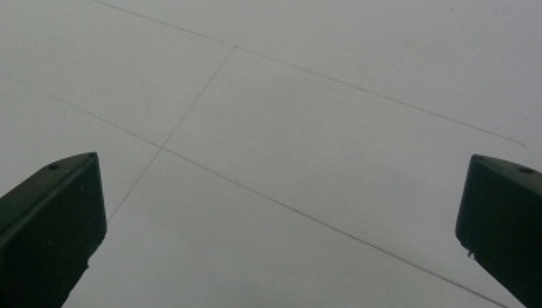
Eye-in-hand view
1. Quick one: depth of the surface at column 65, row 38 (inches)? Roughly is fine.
10in
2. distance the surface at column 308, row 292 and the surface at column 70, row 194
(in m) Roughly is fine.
0.13m
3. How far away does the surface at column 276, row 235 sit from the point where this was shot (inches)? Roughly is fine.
8in
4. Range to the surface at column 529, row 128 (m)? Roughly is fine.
0.22m
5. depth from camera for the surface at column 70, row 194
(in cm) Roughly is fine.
7cm
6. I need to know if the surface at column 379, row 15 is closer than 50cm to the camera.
yes
